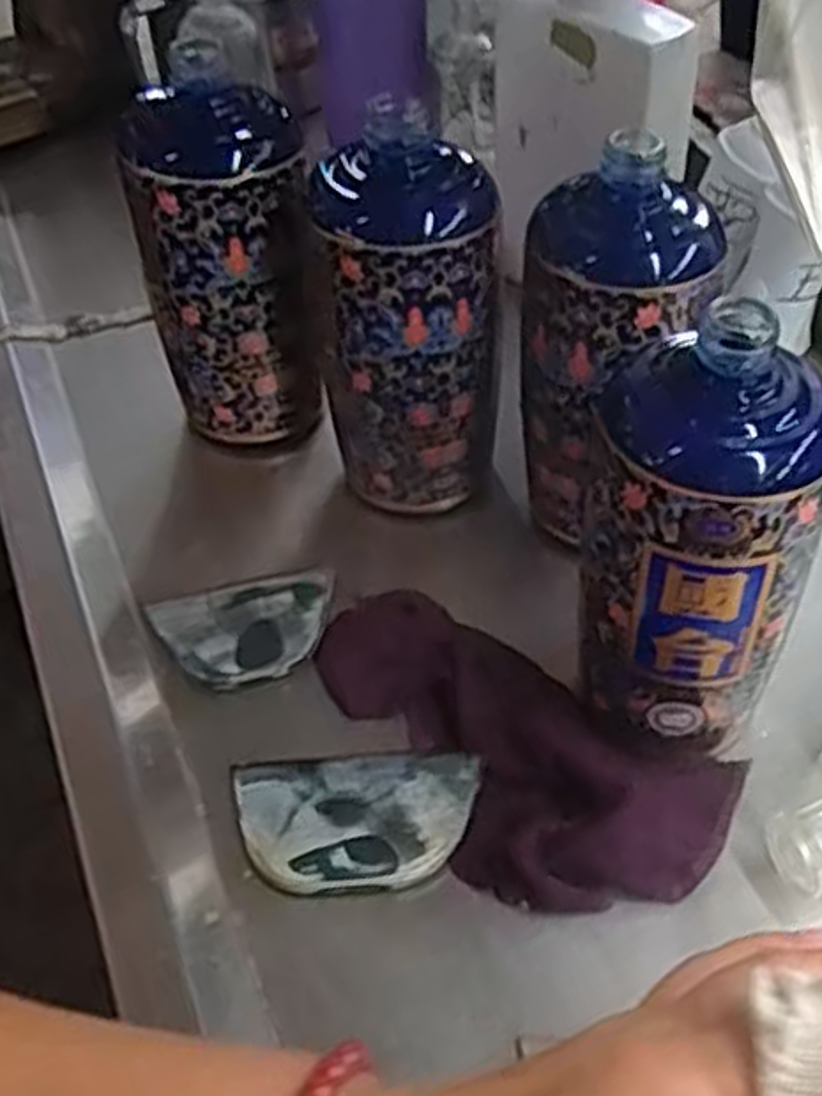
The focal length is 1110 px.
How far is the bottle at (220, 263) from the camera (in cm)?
54.0
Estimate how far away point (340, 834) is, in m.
0.42
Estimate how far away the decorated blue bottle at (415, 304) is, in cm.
50.3
